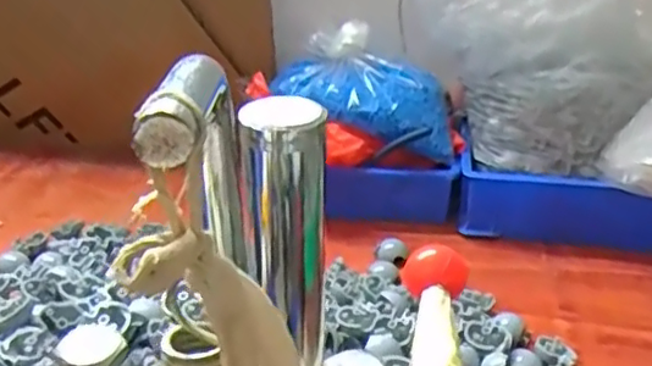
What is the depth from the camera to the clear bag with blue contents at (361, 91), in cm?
86.3
